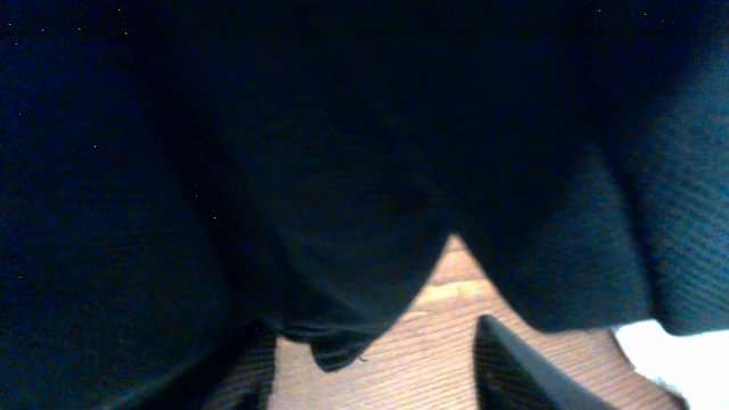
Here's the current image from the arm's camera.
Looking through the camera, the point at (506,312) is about 13 inches away.
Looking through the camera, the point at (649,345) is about 12 inches away.
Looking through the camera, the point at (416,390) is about 11 inches away.
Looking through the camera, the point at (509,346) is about 3 inches away.
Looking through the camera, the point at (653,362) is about 12 inches away.
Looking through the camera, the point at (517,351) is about 3 inches away.
